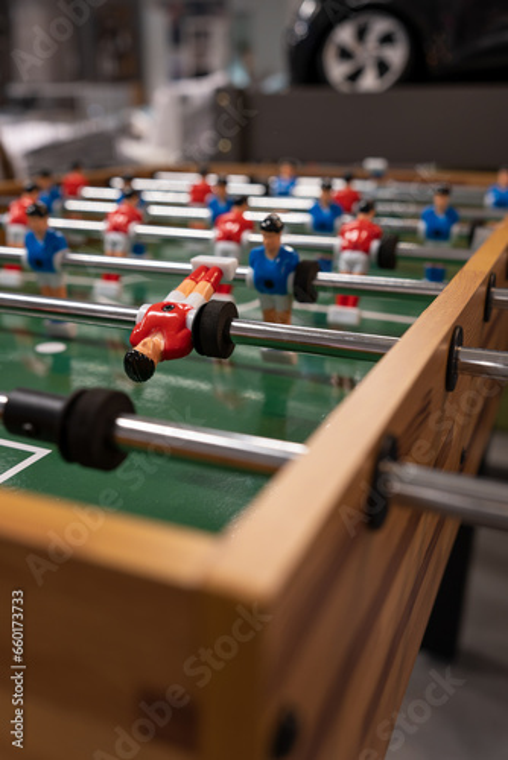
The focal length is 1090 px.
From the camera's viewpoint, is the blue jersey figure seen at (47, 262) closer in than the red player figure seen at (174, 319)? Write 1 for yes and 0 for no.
0

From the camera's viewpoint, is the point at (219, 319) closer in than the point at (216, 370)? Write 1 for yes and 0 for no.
1

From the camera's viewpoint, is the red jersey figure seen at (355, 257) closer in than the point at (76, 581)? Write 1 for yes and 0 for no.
0

